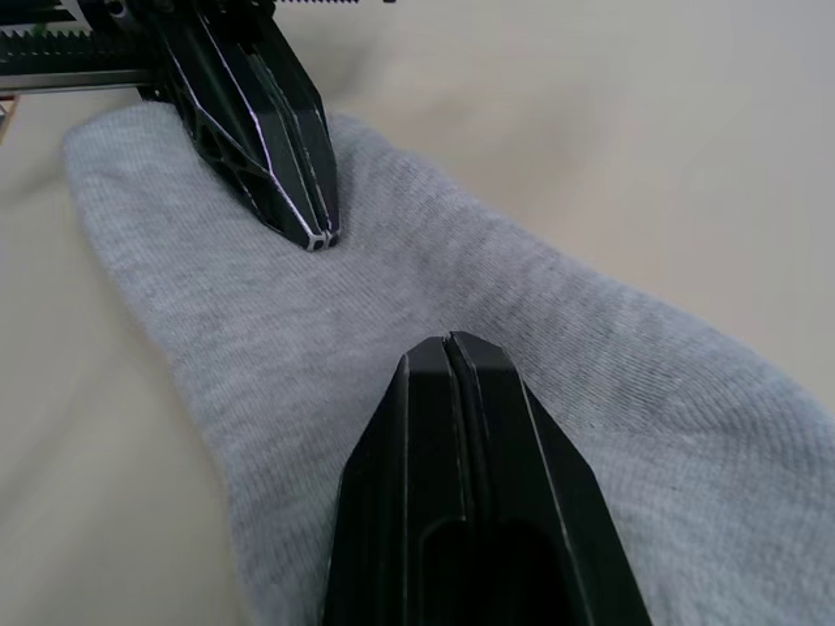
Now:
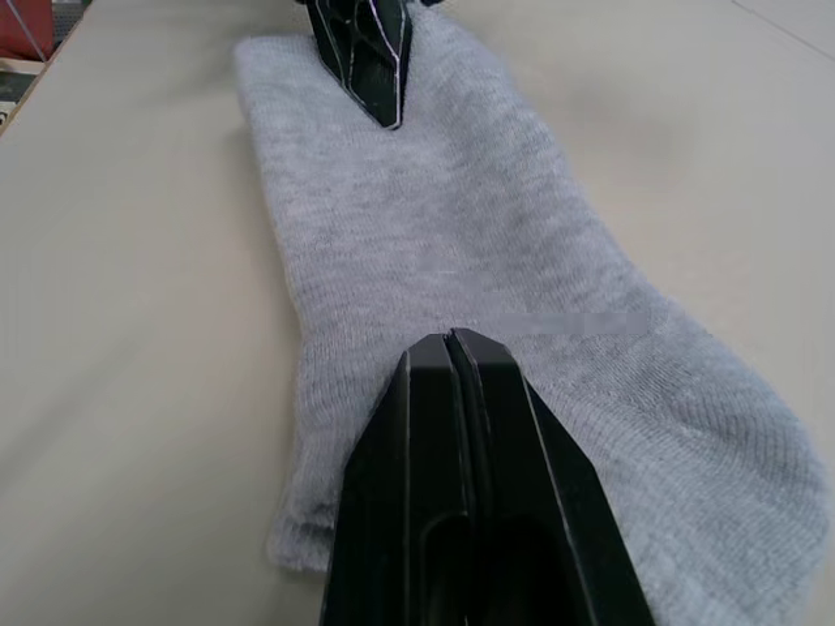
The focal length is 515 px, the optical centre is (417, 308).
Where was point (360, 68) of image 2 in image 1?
moved
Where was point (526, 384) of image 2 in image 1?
on the gripper
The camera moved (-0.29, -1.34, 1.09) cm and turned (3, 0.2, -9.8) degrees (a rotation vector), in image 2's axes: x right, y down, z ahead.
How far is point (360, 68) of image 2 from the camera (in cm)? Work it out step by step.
Same point in image 1: it moved, so can't triangulate
Depth: about 14.0 cm
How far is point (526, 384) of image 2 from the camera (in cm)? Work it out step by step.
Same point in image 1: it moves with the camera, so can't triangulate
Depth: about 7.3 cm
